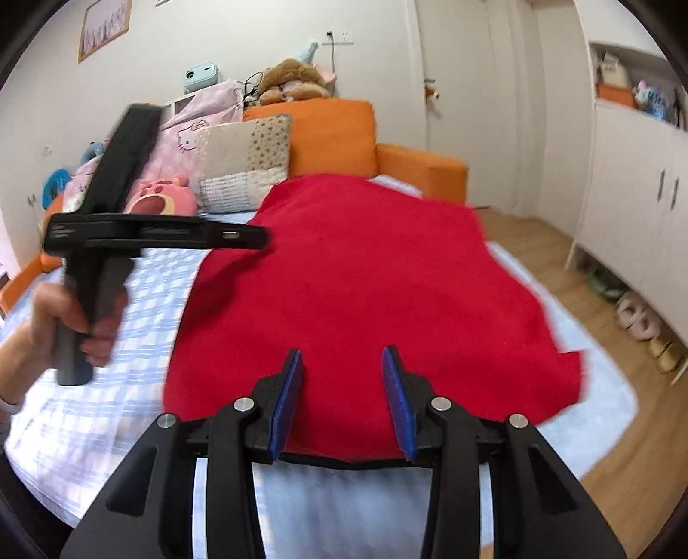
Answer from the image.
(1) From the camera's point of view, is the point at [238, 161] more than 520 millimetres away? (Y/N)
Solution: Y.
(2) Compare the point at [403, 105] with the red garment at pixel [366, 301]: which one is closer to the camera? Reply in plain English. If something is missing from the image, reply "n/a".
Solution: It's the red garment at pixel [366, 301].
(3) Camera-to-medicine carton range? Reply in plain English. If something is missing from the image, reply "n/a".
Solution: n/a
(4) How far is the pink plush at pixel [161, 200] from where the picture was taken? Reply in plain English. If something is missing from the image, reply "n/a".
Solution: It's roughly 786 millimetres from the lens.
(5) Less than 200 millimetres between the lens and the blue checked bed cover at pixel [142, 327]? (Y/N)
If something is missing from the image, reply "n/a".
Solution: N.
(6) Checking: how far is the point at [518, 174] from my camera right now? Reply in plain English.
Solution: About 1579 millimetres.
